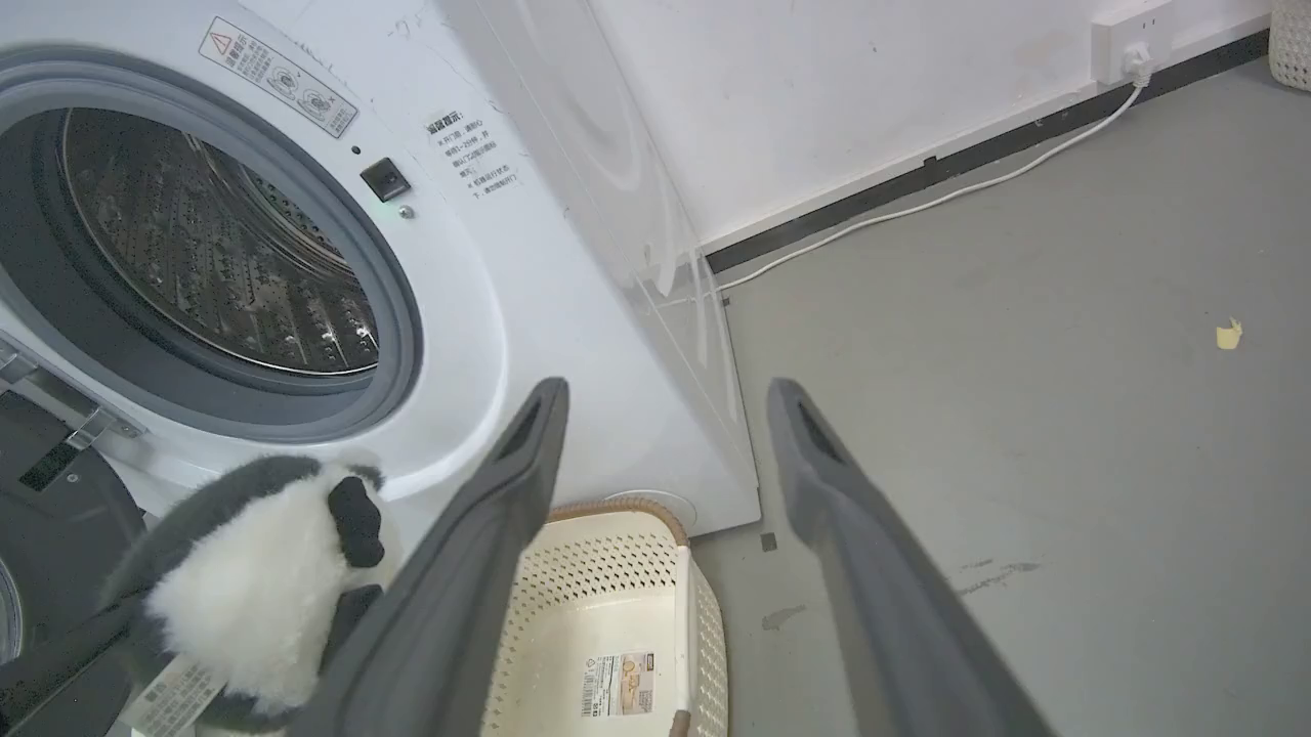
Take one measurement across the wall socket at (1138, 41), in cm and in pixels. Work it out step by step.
Physical span: about 11.2 cm
Endpoints: (1092, 44), (1171, 40)
Apparent span = sqrt((1171 - 1092)^2 + (44 - 40)^2) = 79 px
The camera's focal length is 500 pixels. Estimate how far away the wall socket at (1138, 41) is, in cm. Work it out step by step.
Distance from the camera = focal length * physical span / apparent span = 500 * 11.2 / 79 = 70.9 cm
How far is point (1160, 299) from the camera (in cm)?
53.3
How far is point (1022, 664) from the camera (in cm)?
38.1
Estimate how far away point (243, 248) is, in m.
0.59
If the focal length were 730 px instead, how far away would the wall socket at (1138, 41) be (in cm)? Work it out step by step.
Distance from the camera = focal length * physical span / apparent span = 730 * 11.2 / 79 = 103.5 cm
